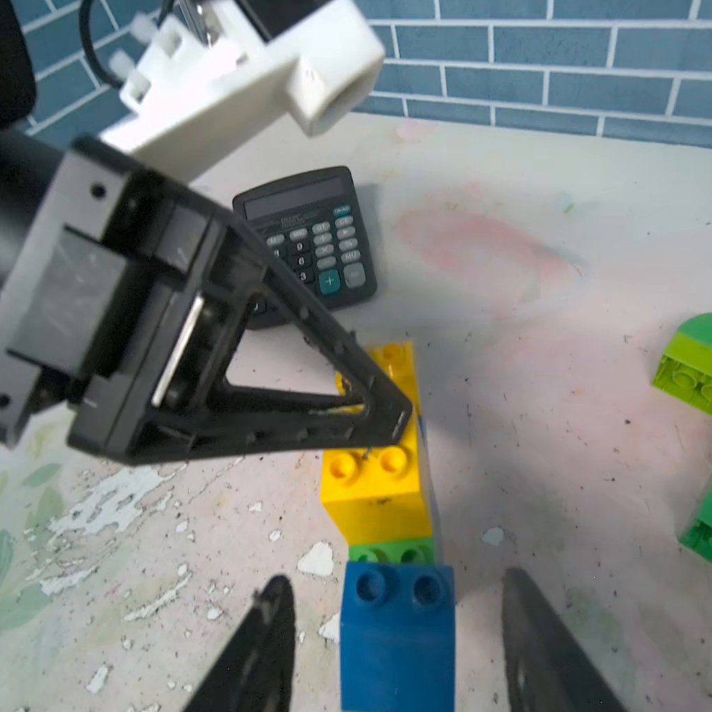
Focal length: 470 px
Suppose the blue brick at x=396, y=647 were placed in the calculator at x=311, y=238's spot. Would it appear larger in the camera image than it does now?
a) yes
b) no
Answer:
b
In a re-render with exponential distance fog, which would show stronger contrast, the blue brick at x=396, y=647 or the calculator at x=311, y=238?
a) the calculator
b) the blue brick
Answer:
b
